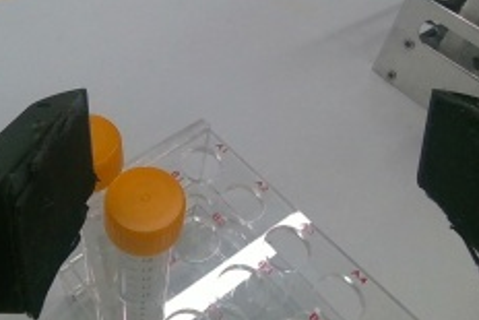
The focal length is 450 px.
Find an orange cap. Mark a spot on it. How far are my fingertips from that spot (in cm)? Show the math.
Where the fingertips would meet: pixel (250, 117), depth ~ 11.2 cm
Orange cap: pixel (145, 201), depth ~ 11.2 cm
Ahead = object depth - fingertip depth = 11.2 - 11.2 = 0.0 cm
Right of the fingertips ~ -2.6 cm
Down from the fingertips ~ 2.1 cm
Straight-line distance = sqrt(ahead**2 + right**2 + down**2) = sqrt(0.0**2 + (-2.6)**2 + 2.1**2) = 3.3 cm
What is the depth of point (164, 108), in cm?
30.0
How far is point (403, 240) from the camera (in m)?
0.250
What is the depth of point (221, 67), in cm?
33.5
